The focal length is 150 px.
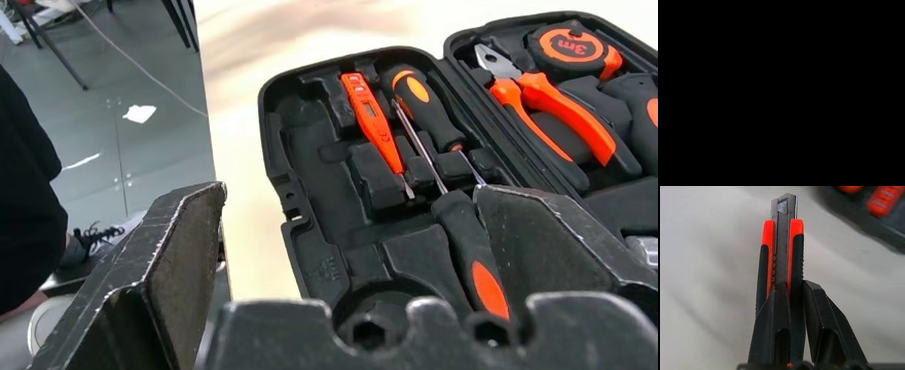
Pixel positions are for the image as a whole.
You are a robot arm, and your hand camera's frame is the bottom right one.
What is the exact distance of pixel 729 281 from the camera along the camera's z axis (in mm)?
154

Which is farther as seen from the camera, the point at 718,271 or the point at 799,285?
the point at 718,271

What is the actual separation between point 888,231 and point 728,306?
0.551ft

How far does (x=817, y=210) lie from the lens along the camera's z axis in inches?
6.25

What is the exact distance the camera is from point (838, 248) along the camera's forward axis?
0.155m

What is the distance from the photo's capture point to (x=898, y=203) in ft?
0.473

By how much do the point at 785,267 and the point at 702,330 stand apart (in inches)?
4.21

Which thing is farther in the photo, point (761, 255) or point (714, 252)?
point (714, 252)

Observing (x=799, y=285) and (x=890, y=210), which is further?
(x=890, y=210)

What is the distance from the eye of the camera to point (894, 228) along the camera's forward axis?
137 millimetres

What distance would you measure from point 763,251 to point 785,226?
0.082 feet

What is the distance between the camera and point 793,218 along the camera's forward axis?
111 mm

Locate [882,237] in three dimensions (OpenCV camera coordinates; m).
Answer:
(0.101, -0.040, 0.150)

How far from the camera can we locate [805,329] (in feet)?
0.295

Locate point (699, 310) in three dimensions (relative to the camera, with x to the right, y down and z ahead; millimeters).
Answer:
(-83, 32, 150)

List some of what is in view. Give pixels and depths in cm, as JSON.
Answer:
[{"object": "orange-and-black utility knife", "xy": [780, 259], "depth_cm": 10.7}]

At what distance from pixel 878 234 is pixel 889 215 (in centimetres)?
1.8

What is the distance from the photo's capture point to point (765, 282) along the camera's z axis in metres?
0.101
